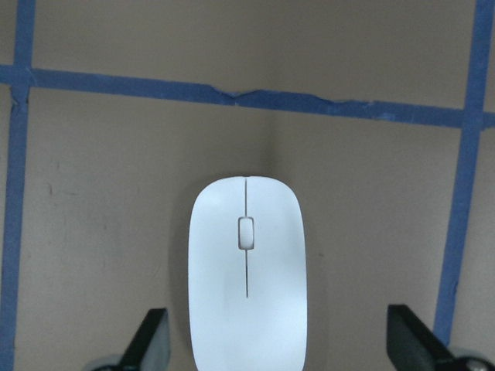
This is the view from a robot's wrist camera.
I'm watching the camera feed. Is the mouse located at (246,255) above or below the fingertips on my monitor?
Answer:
Above
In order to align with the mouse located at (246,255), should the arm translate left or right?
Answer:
Left
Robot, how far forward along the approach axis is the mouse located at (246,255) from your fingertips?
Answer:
0.02 m
